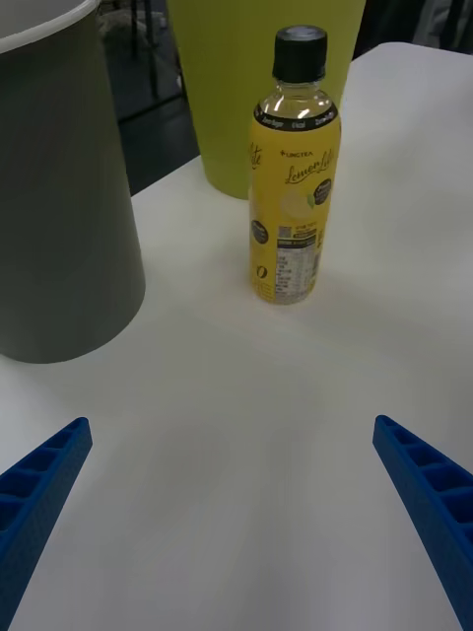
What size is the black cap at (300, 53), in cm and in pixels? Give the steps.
Physical span ≈ 3.1 cm
Opposite edges: (300, 26), (300, 82)
Span in the image = 82 - 26 = 56 px
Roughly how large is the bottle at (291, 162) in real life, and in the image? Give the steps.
Physical span ≈ 20.5 cm
Opposite edges: (276, 303), (307, 25)
Span in the image = √((307 - 276)² + (303 - 25)²) = 280 px
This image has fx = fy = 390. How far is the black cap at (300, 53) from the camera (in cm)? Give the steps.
Depth = focal length × physical span / span in the image = 390 × 3.1 / 56 = 21.6 cm
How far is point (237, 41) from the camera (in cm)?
32.5
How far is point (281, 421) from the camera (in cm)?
28.9
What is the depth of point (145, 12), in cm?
247.9
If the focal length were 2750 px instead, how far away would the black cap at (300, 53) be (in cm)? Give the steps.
Depth = focal length × physical span / span in the image = 2750 × 3.1 / 56 = 152.2 cm
